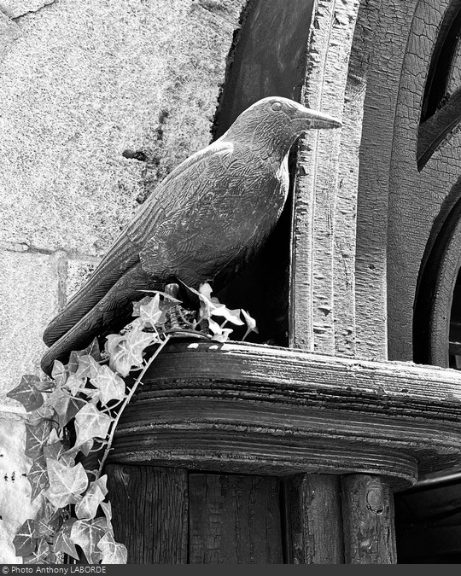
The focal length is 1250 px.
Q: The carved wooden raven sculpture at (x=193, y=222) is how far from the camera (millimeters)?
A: Approximately 1354 millimeters
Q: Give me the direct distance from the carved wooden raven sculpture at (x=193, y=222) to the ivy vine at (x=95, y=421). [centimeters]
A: Approximately 23.9 centimeters
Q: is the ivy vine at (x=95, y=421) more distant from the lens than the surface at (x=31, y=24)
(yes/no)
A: No
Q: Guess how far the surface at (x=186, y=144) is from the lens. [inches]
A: Approximately 65.3 inches
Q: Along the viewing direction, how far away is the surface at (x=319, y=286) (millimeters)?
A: Approximately 1451 millimeters
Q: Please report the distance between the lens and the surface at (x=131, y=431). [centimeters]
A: Approximately 134.5 centimeters
